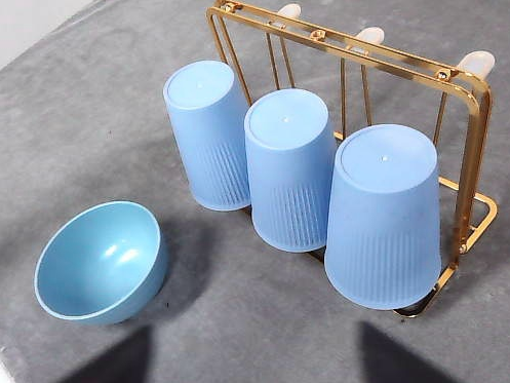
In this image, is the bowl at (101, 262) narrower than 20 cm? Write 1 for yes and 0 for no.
1
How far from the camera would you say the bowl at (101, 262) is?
Somewhere near 45.3 cm.
